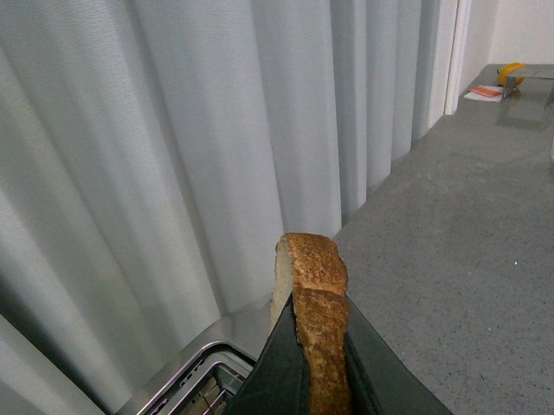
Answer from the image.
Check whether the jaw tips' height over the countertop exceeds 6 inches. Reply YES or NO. YES
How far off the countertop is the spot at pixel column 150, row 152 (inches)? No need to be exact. 11 inches
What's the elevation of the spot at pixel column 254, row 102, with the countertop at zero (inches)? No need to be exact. 11 inches
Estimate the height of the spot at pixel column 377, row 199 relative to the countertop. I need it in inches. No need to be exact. 0 inches
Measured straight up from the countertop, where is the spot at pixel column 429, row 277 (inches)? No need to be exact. 0 inches
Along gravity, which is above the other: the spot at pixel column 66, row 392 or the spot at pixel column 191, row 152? the spot at pixel column 191, row 152
